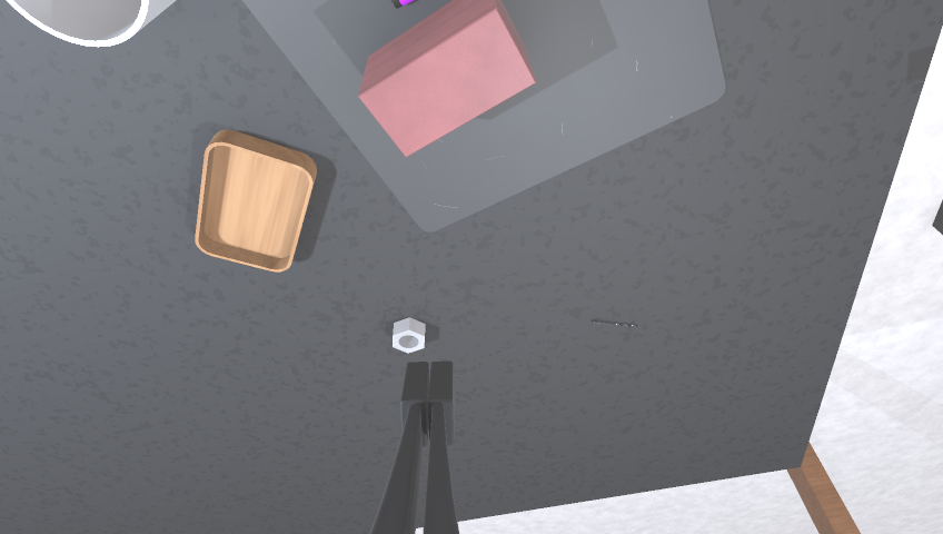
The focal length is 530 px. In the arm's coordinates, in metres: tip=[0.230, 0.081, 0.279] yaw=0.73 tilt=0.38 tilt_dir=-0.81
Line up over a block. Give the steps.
Block: pixel (445, 72)
Spot straight below the gripper: (435, 85)
Gap right in the image ≈ 0.007 m
Gap up in the image ≈ 0.007 m
Image right, in the arm's axes = (cos(yaw), sin(yaw)) = (cos(0.73), sin(0.73)) = (0.745, 0.667)
Image up, in the arm's axes = (-sin(yaw), cos(yaw)) = (-0.667, 0.745)
Move = gap right · image right + gap up · image up = 0.007 · (0.745, 0.667) + 0.007 · (-0.667, 0.745) = (0.001, 0.010) m
Goal = tip + move = (0.230, 0.081) + (0.001, 0.010) = (0.231, 0.091) m
Length of the move = √(0.001² + 0.010²) = 0.010 m
Already lined up (within 0.02 m)? 0.010 < 0.02, so yes
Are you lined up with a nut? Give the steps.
Nut: pixel (412, 339)
Spot straight below the gripper: (435, 85)
Gap right in the image ≈ -0.039 m
Gap up in the image ≈ -0.298 m
Image right, in the arm's axes = (cos(yaw), sin(yaw)) = (cos(0.73), sin(0.73)) = (0.745, 0.667)
Image up, in the arm's axes = (-sin(yaw), cos(yaw)) = (-0.667, 0.745)
Move = gap right · image right + gap up · image up = -0.039 · (0.745, 0.667) + (-0.298) · (-0.667, 0.745) = (0.170, -0.248) m
Goal = tip + move = (0.230, 0.081) + (0.170, -0.248) = (0.400, -0.167) m
Length of the move = √(0.170² + (-0.248)²) = 0.301 m
Lined up (within 0.02 m)? 0.301 ≥ 0.02, so no
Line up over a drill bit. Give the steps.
Drill bit: pixel (612, 323)
Spot straight below the gripper: (435, 85)
Gap right in the image ≈ 0.170 m
Gap up in the image ≈ -0.287 m
Image right, in the arm's axes = (cos(yaw), sin(yaw)) = (cos(0.73), sin(0.73)) = (0.745, 0.667)
Image up, in the arm's axes = (-sin(yaw), cos(yaw)) = (-0.667, 0.745)
Move = gap right · image right + gap up · image up = 0.170 · (0.745, 0.667) + (-0.287) · (-0.667, 0.745) = (0.318, -0.100) m
Goal = tip + move = (0.230, 0.081) + (0.318, -0.100) = (0.548, -0.019) m
Length of the move = √(0.318² + (-0.100)²) = 0.333 m
Already lined up (within 0.02 m)? 0.333 ≥ 0.02, so no
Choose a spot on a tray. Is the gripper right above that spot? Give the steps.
Tray: pixel (252, 200)
Spot straight below the gripper: (435, 85)
Gap right in the image ≈ -0.154 m
Gap up in the image ≈ -0.120 m
Image right, in the arm's axes = (cos(yaw), sin(yaw)) = (cos(0.73), sin(0.73)) = (0.745, 0.667)
Image up, in the arm's axes = (-sin(yaw), cos(yaw)) = (-0.667, 0.745)
Move = gap right · image right + gap up · image up = -0.154 · (0.745, 0.667) + (-0.120) · (-0.667, 0.745) = (-0.035, -0.192) m
Goal = tip + move = (0.230, 0.081) + (-0.035, -0.192) = (0.195, -0.111) m
Length of the move = √((-0.035)² + (-0.192)²) = 0.195 m
Lined up (within 0.02 m)? 0.195 ≥ 0.02, so no
